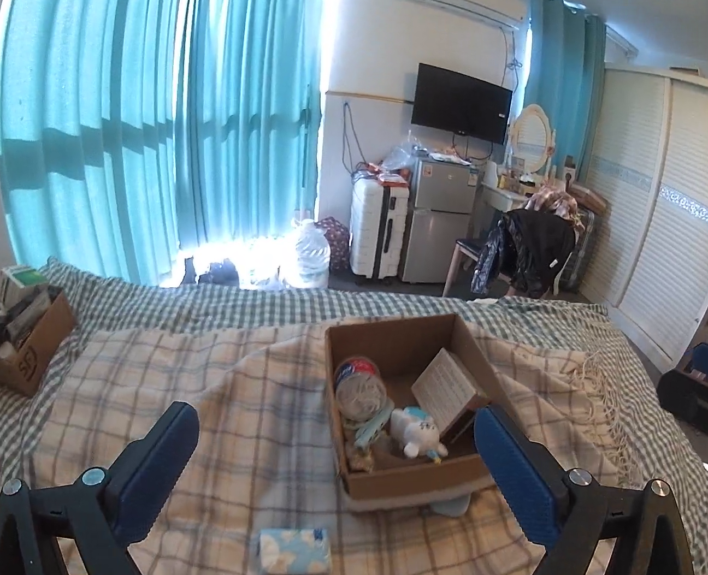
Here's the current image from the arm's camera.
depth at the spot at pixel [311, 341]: 51.6cm
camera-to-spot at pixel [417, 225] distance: 197.8cm
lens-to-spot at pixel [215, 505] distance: 28.4cm
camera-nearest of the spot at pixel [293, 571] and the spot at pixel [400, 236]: The spot at pixel [293, 571]
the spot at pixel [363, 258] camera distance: 202.5cm
